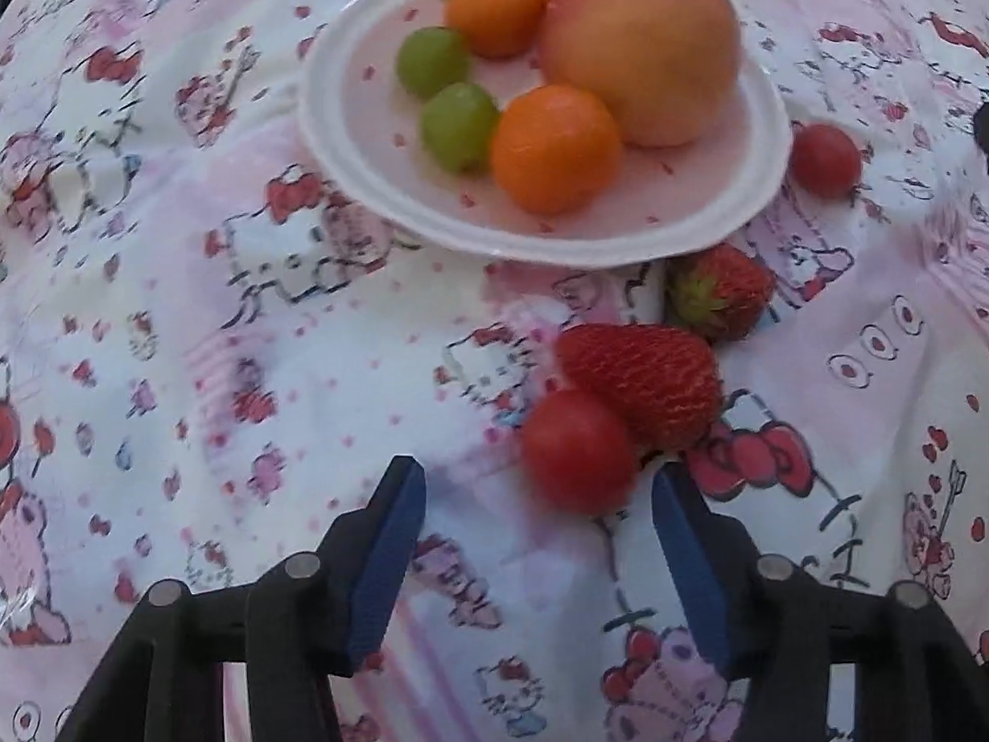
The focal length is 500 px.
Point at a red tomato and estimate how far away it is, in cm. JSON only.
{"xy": [578, 448], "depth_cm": 11.8}
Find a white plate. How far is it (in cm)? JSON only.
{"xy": [735, 215], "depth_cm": 15.1}
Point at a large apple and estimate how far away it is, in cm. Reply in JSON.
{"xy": [643, 50], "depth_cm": 13.7}
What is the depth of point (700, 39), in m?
0.134
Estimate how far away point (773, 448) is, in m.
0.143
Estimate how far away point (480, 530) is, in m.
0.121
